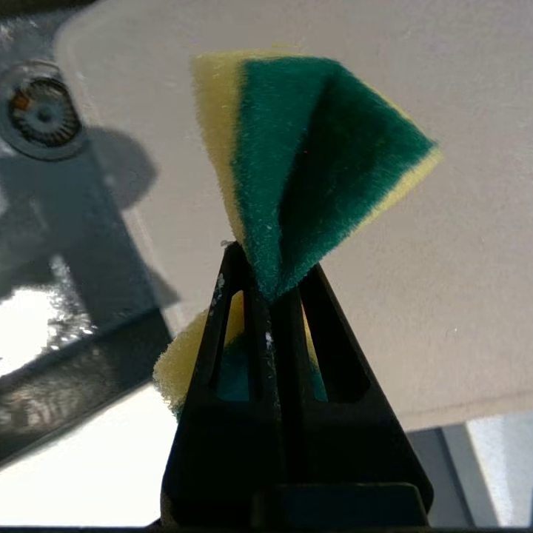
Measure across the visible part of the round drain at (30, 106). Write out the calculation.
Real span ~ 11.7 cm
Opposite edges: (15, 66), (51, 160)
Apparent span = sqrt((51 - 15)**2 + (160 - 66)**2) = 101 px
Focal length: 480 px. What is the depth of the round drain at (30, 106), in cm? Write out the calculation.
Depth = focal length * real span / apparent span = 480 * 11.7 / 101 = 55.6 cm
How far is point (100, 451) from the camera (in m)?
0.362
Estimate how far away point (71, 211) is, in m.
0.586
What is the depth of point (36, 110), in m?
0.580
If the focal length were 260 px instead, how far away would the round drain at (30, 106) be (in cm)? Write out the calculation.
Depth = focal length * real span / apparent span = 260 * 11.7 / 101 = 30.1 cm
